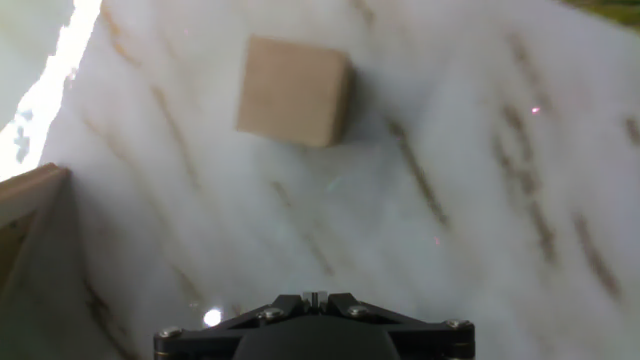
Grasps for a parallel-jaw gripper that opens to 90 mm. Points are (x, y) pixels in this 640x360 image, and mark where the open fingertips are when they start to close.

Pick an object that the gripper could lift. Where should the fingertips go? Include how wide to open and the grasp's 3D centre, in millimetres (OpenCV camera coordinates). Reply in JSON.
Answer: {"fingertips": [[303, 152], [306, 38]], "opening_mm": 74, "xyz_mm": [-12, -52, 297]}

